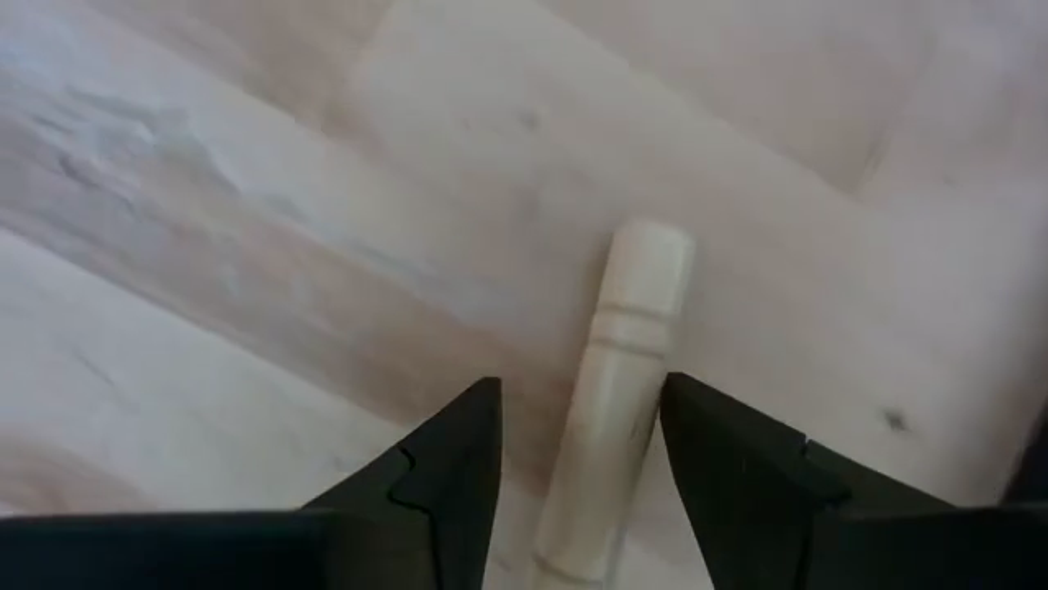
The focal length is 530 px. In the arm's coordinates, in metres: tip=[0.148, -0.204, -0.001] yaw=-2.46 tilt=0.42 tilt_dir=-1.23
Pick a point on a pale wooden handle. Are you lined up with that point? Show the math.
Pale wooden handle: pixel (623, 385)
Spot straight below the gripper: (577, 393)
Gap right in the picture ~ 0.006 m
Gap up in the picture ~ 0.003 m
Picture right, in the arm's axes = (cos(yaw), sin(yaw)) = (cos(-2.46), sin(-2.46)) = (-0.777, -0.630)
Picture up, in the arm's axes = (-sin(yaw), cos(yaw)) = (0.630, -0.777)
Move = gap right * picture right + gap up * picture up = 0.006 * (-0.777, -0.630) + 0.003 * (0.630, -0.777) = (-0.003, -0.006) m
New position = tip + move = (0.148, -0.204) + (-0.003, -0.006) = (0.145, -0.210) m
Distance to move = sqrt((-0.003)**2 + (-0.006)**2) = 0.007 m
Lined up (within 0.02 m)? 0.007 < 0.02, so yes
